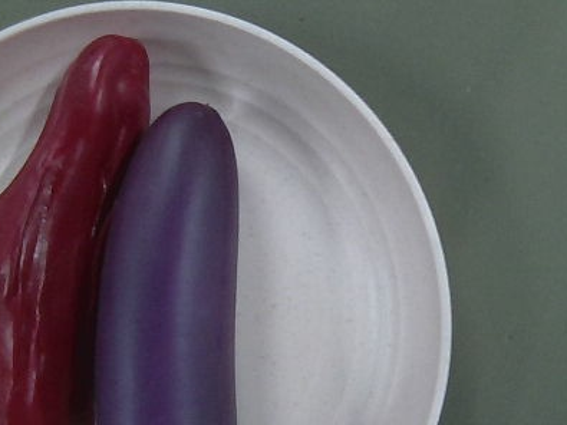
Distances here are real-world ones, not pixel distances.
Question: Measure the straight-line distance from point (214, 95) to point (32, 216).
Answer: 7.2cm.

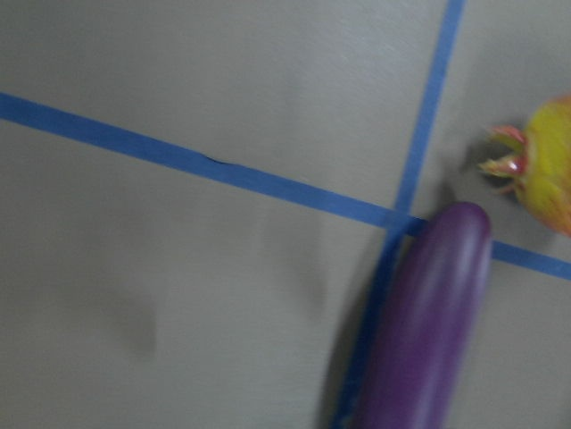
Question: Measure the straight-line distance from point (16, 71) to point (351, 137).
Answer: 14.5cm.

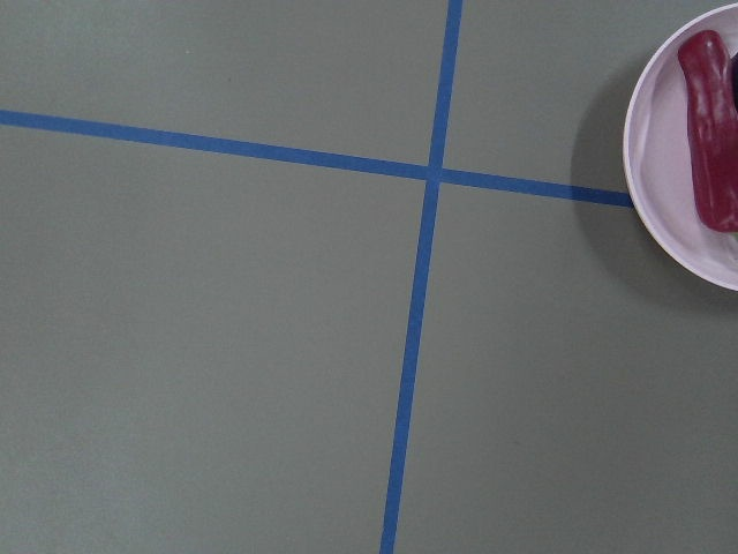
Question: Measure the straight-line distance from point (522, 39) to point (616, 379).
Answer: 25.3cm.

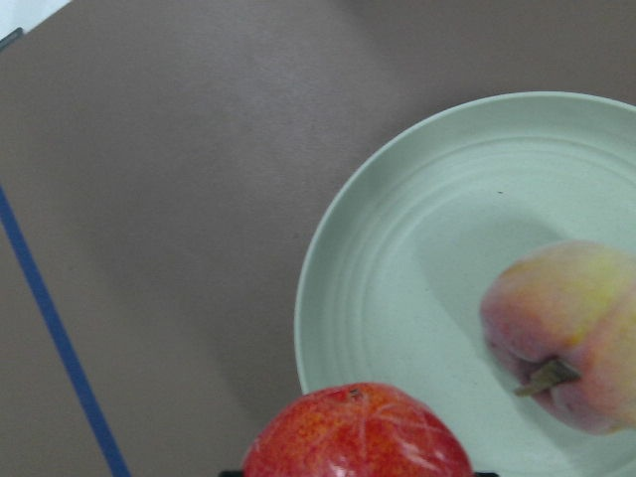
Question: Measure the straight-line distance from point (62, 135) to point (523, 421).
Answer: 32.7cm.

